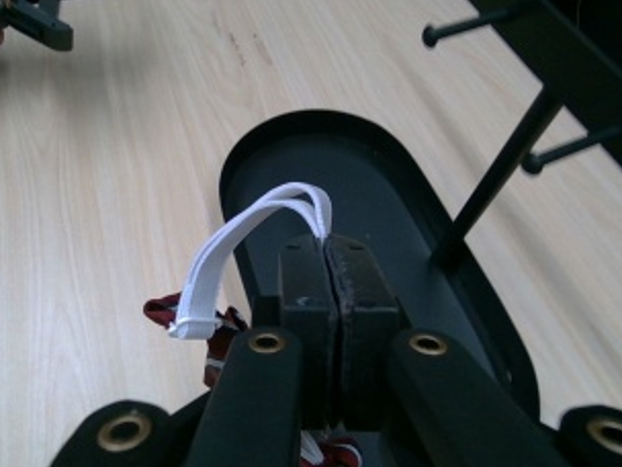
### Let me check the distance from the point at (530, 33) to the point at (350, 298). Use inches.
Looks like 6.4 inches.

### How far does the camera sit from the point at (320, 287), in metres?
It's about 0.083 metres away.

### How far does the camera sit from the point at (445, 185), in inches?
About 14.9 inches.

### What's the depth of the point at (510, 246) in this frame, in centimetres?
Close to 35.4 centimetres.

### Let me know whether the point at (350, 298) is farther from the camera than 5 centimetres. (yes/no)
yes

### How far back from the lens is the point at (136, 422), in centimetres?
Its depth is about 5.6 centimetres.

